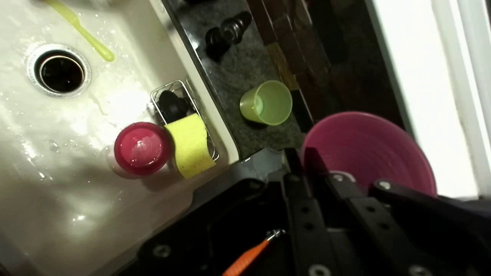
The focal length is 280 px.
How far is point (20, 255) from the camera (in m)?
0.427
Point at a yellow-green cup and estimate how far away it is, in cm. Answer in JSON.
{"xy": [268, 103], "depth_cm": 52.3}
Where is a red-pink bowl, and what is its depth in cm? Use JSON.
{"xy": [142, 149], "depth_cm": 65.5}
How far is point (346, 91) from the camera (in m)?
0.451
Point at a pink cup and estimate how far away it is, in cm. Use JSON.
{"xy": [372, 149], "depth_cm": 17.9}
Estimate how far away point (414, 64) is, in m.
0.354
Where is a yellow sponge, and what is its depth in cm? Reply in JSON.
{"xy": [191, 145], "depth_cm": 55.9}
